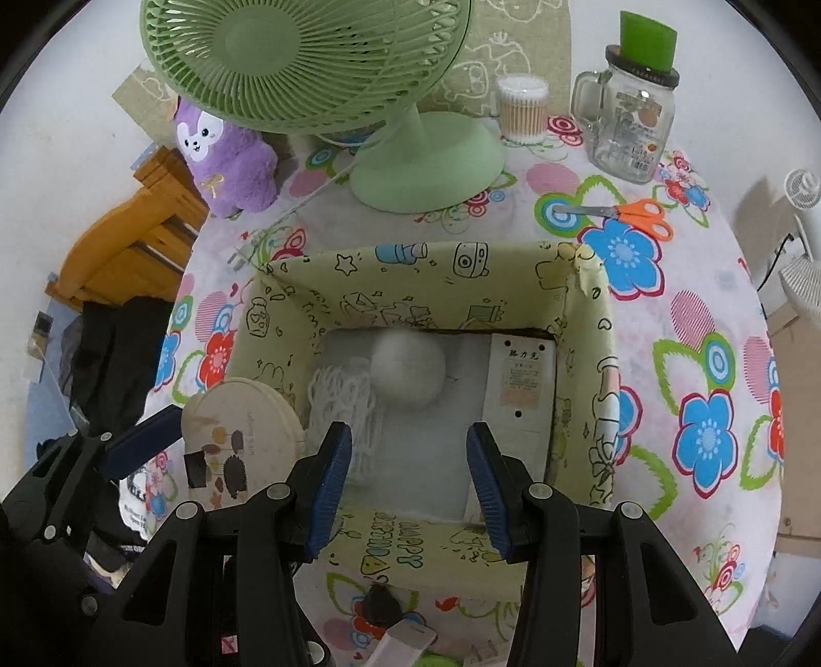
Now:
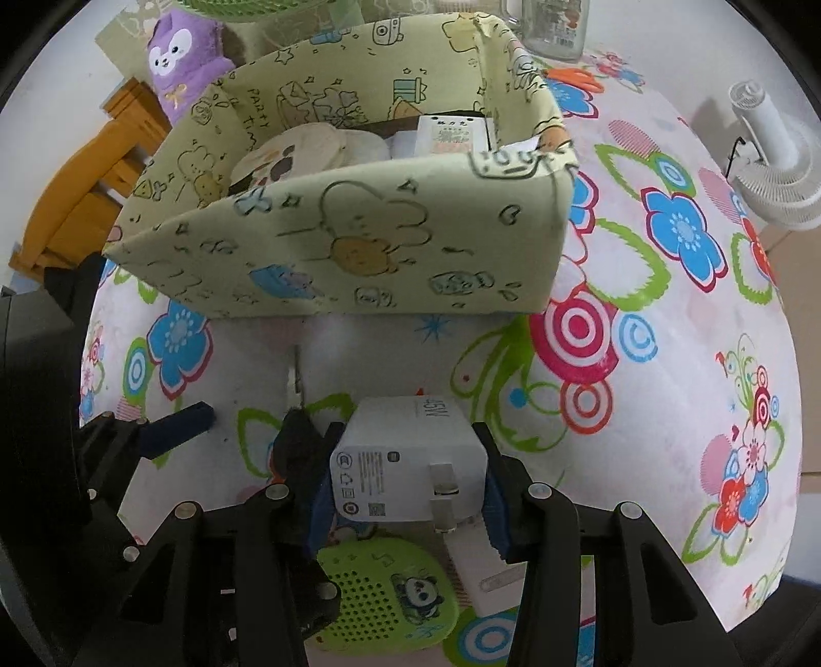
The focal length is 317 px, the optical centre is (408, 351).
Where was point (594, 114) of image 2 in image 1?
[660, 288]
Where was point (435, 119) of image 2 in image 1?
[507, 346]
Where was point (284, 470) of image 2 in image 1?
[370, 621]
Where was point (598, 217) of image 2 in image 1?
[633, 444]
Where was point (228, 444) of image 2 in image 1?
[318, 589]
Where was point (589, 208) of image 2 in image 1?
[628, 435]
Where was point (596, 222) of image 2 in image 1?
[630, 451]
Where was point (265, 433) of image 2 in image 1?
[349, 590]
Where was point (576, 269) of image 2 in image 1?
hidden
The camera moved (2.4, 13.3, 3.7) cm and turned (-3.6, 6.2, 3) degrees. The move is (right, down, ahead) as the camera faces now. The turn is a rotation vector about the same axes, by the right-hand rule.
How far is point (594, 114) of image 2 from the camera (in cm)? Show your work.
Match in image 1: (660, 288)
Lens distortion: too large to triangulate
Depth by eye ≈ 18.5 cm
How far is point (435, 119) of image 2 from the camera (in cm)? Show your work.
Match in image 1: (507, 346)
Lens distortion: too large to triangulate
Depth by eye ≈ 16.6 cm
